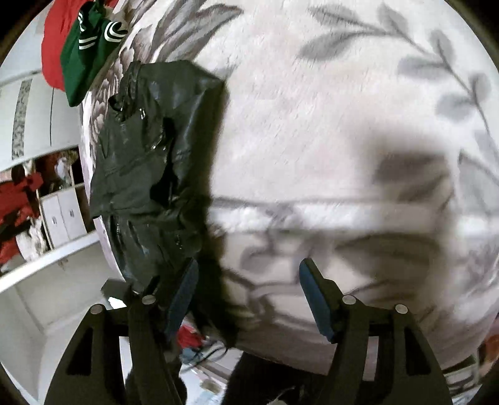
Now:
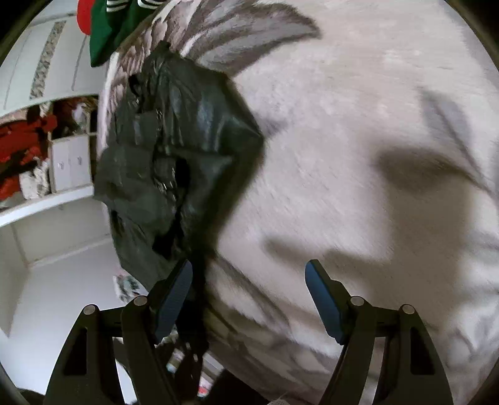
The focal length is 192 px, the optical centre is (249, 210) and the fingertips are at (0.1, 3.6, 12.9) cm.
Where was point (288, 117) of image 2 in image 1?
[236, 61]
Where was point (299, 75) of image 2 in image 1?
[236, 37]
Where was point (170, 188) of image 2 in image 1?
[160, 141]
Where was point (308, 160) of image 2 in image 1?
[258, 77]
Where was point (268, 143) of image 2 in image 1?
[227, 82]
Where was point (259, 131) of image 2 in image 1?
[220, 78]
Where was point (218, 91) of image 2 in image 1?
[186, 68]
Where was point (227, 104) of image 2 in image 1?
[193, 71]
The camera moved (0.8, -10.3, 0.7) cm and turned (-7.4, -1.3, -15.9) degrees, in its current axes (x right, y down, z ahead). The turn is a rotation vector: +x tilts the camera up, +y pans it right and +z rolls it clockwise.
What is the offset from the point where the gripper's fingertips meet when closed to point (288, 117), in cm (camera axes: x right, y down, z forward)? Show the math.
In image 1: (236, 61)
Lens distortion: too large to triangulate
Depth ≈ 12.6 cm
Right of the camera ≈ 2.9 cm
Down from the camera ≈ -6.8 cm
Offset = (right, down, depth) - fingertips = (2.9, -6.8, 12.6) - (0.1, 3.6, 12.9) = (2.8, -10.4, -0.3) cm
Between the fingers? no
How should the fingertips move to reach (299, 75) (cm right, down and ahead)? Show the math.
In image 1: (236, 37)
Lens distortion: too large to triangulate
Depth ≈ 11.0 cm
Right of the camera ≈ 3.6 cm
Down from the camera ≈ -9.8 cm
Offset = (right, down, depth) - fingertips = (3.6, -9.8, 11.0) - (0.1, 3.6, 12.9) = (3.5, -13.4, -1.9) cm
Between the fingers? no
